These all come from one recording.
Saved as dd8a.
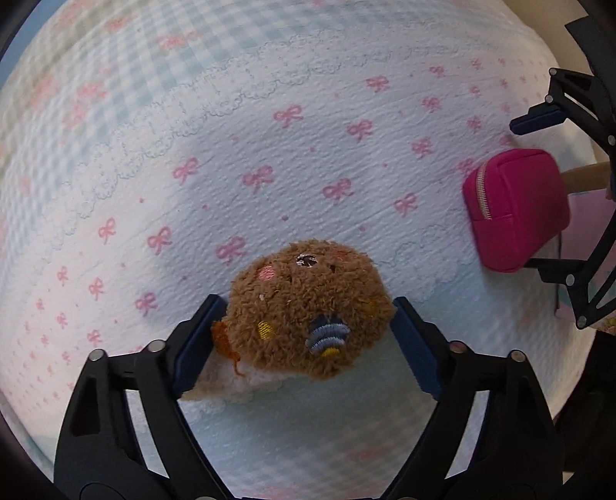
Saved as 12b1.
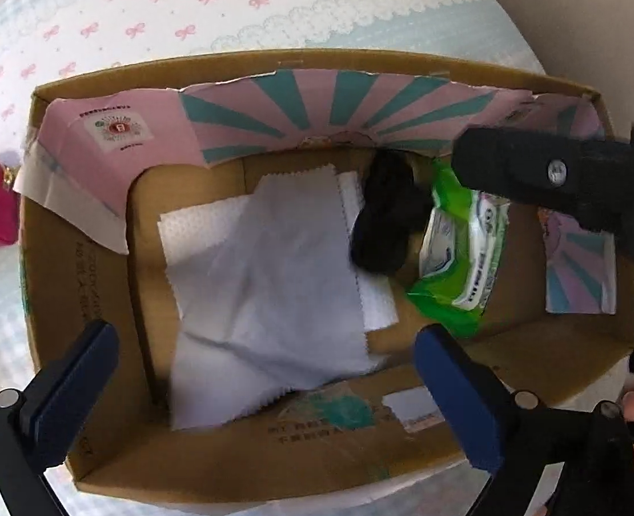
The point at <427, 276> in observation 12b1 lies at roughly 21cm from the camera.
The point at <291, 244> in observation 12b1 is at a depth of 21cm.
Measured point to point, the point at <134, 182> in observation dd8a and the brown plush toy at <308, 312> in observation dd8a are 11cm apart.
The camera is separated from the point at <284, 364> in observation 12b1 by 20cm.
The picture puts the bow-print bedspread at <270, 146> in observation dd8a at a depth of 11cm.
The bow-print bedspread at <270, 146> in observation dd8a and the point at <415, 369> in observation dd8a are 12cm apart.
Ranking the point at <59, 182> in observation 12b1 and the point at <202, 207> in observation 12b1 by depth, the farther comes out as the point at <202, 207> in observation 12b1.
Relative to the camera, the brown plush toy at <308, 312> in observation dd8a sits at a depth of 8cm.
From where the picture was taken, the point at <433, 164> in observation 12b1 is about 23cm away.
